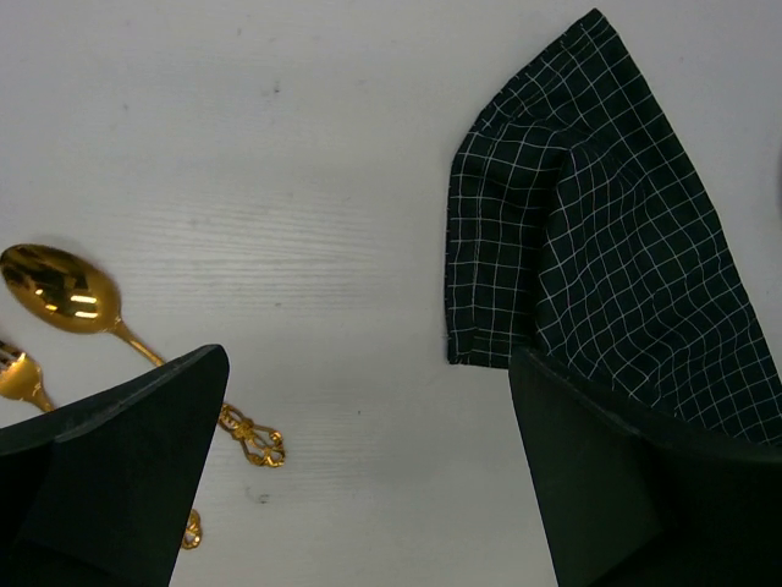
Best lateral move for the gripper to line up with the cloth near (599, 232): right.
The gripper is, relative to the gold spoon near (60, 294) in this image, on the right.
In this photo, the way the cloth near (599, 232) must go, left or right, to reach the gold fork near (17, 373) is left.
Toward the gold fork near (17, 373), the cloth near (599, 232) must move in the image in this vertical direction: down.
